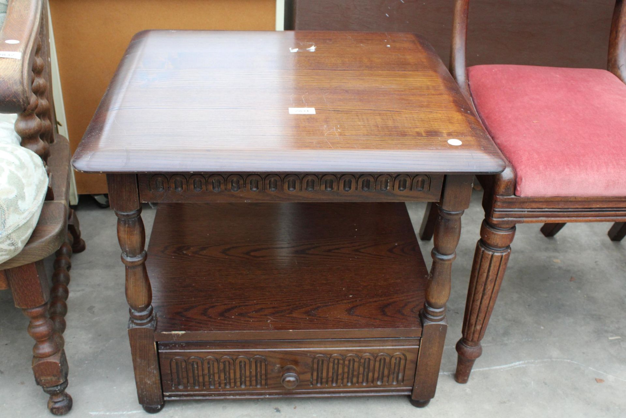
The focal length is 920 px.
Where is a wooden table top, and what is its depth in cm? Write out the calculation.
Pixel: (276, 106)
Edge pixels: (101, 103), (470, 112)
Size in pixels = √((470 - 101)² + (112 - 103)²) = 369 px
True size ≈ 55.7 cm
Depth = focal length · true size / size in pixels = 920 · 55.7 / 369 = 138.9 cm
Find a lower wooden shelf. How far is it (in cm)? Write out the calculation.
Pixel: (285, 298)
Edge pixels: (154, 296), (422, 302)
Size in pixels = √((422 - 154)² + (302 - 296)²) = 268 px
True size ≈ 45.7 cm
Depth = focal length · true size / size in pixels = 920 · 45.7 / 268 = 156.9 cm
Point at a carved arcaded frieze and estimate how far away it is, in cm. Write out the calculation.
Pixel: (288, 184)
Edge pixels: (148, 184), (428, 184)
Size in pixels = 428 - 148 = 280 px
True size ≈ 40.8 cm
Depth = focal length · true size / size in pixels = 920 · 40.8 / 280 = 134.1 cm
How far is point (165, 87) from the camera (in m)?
1.420
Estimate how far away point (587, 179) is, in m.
1.418
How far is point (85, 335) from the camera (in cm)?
173.3
